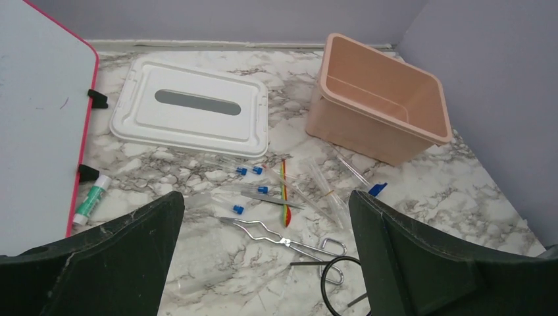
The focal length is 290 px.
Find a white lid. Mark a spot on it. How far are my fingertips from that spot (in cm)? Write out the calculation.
Where the fingertips would meet: pixel (267, 197), depth ≈ 14.9 cm
White lid: pixel (191, 108), depth ≈ 56.8 cm
Forward = object depth - fingertip depth = 56.8 - 14.9 = 41.9 cm
Right of the fingertips ≈ -17.4 cm
Down from the fingertips ≈ -12.5 cm
Straight-line distance = sqrt(forward^2 + right^2 + down^2) = sqrt(41.9^2 + (-17.4)^2 + (-12.5)^2) = 47.1 cm
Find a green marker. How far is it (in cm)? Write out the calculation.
Location: (99, 187)
Opposite edges: (76, 224), (106, 176)
Size in the image = sqrt((106 - 76)^2 + (224 - 176)^2) = 57 px
Real size ≈ 7.9 cm
Depth = focal length * real size / size in the image = 290 * 7.9 / 57 = 40.2 cm
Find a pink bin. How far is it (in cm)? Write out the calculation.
Location: (392, 98)
Opposite edges: (364, 155), (399, 61)
Size in the image = sqrt((399 - 364)^2 + (155 - 61)^2) = 100 px
Real size ≈ 23.4 cm
Depth = focal length * real size / size in the image = 290 * 23.4 / 100 = 67.9 cm
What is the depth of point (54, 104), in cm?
43.4
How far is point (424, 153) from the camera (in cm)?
74.1
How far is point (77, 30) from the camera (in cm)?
58.7
